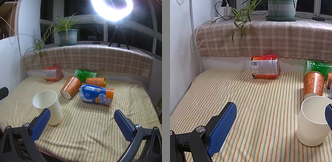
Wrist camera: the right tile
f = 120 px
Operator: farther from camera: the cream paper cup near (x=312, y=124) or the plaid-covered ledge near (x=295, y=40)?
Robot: The plaid-covered ledge
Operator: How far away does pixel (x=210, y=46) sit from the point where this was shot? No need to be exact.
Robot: ~51 cm
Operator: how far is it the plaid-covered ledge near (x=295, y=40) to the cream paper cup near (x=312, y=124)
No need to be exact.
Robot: ~33 cm
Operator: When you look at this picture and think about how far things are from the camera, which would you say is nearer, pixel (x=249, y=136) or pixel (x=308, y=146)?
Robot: Pixel (x=308, y=146)
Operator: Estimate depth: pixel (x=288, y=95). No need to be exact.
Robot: ~37 cm
